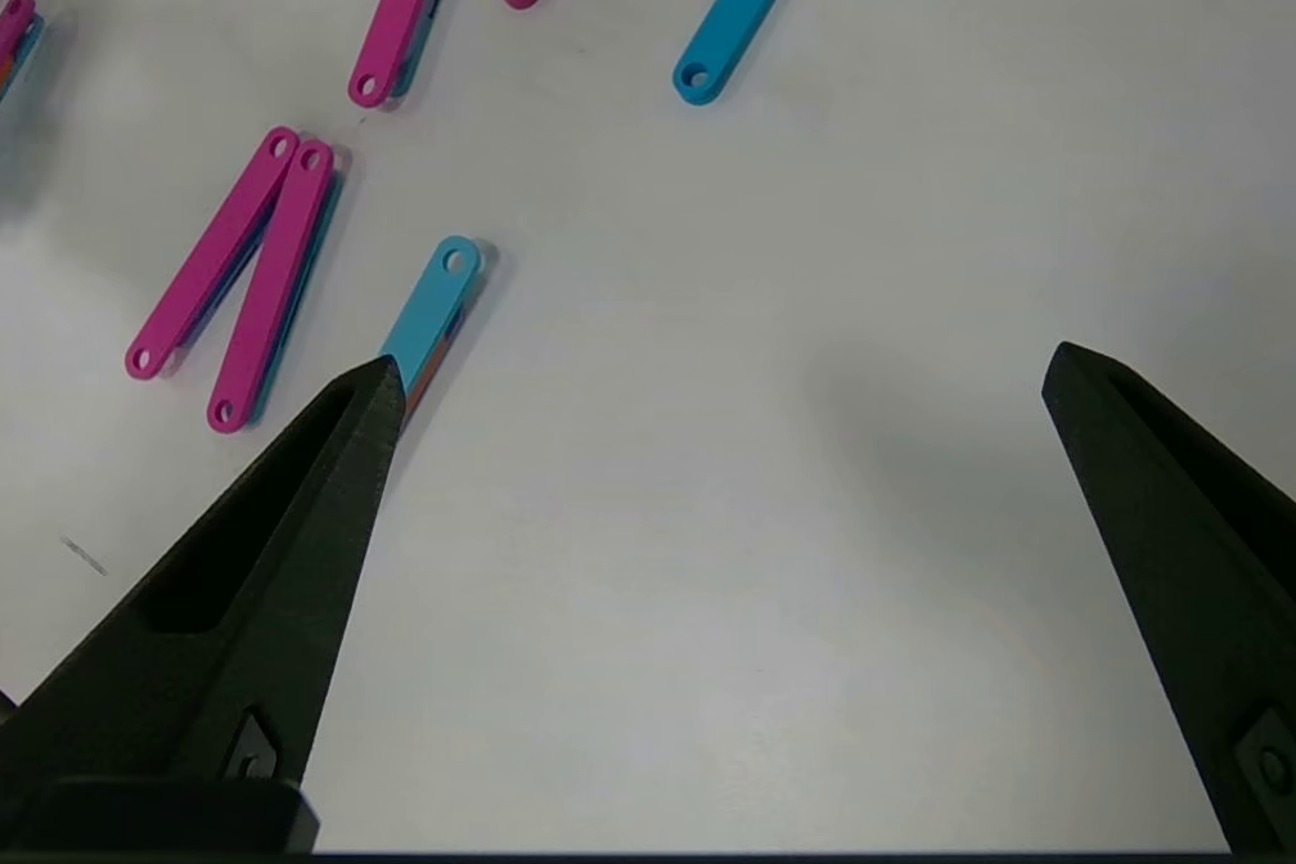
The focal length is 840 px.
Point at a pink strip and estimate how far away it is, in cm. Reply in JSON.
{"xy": [206, 268], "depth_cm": 36.3}
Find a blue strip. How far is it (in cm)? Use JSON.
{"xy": [691, 71], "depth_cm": 30.9}
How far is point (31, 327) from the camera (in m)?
0.412
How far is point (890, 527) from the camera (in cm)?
26.3
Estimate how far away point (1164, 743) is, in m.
0.230
